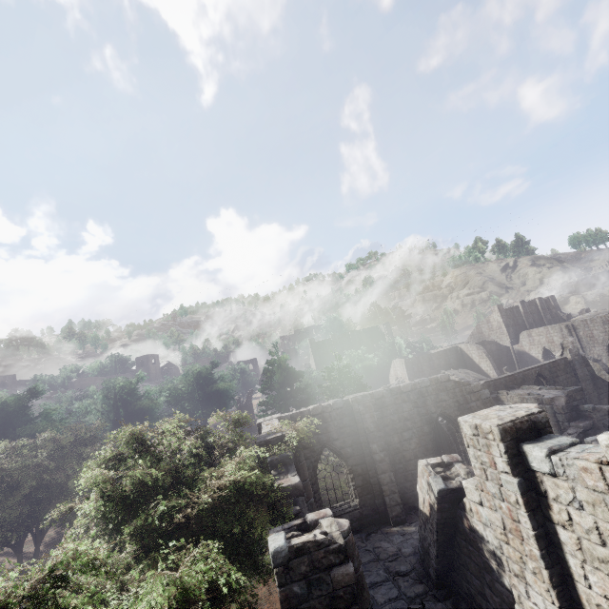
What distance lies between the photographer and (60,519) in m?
20.6

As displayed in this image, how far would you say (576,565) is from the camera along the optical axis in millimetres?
5598

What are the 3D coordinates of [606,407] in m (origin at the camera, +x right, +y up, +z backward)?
(18.05, -6.17, -18.19)

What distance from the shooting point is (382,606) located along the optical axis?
1003cm

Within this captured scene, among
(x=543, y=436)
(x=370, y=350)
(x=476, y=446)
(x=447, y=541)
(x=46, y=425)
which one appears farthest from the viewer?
(x=370, y=350)

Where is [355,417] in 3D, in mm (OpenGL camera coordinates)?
(2650, -5870, -15852)

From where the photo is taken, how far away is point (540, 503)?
241 inches

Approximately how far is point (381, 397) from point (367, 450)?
2.77 meters

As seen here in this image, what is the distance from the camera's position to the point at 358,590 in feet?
18.3

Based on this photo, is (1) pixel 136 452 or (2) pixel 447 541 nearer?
(1) pixel 136 452

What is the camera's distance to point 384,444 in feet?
51.6

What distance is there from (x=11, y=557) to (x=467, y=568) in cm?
3382

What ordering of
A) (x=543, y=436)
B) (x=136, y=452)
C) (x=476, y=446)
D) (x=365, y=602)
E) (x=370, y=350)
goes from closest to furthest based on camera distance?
(x=365, y=602)
(x=543, y=436)
(x=476, y=446)
(x=136, y=452)
(x=370, y=350)

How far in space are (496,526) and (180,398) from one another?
43.8m

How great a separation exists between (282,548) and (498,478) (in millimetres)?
4817

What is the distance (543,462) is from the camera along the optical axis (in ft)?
19.1

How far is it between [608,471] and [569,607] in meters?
3.27

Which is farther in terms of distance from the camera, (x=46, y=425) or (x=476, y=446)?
(x=46, y=425)

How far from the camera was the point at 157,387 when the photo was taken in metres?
39.6

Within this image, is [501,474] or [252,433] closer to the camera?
[501,474]

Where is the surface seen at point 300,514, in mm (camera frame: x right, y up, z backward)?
(-118, -5766, -8367)

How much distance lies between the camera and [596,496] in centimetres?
502

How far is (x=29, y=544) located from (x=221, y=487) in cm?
3204
